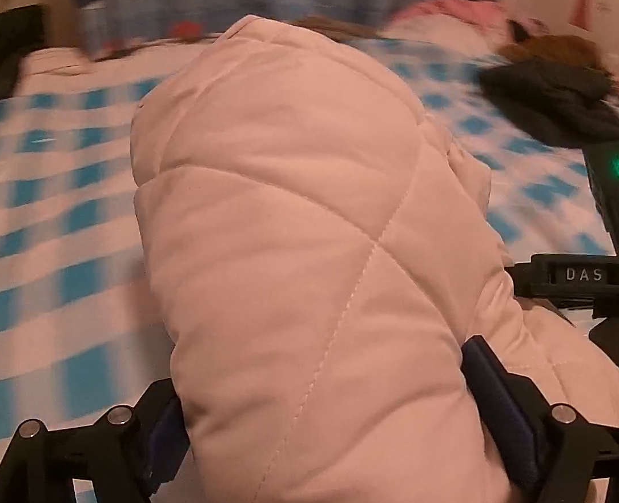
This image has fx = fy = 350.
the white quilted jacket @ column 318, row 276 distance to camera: 90 millimetres
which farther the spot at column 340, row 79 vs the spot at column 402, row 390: the spot at column 340, row 79
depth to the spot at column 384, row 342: 85 millimetres
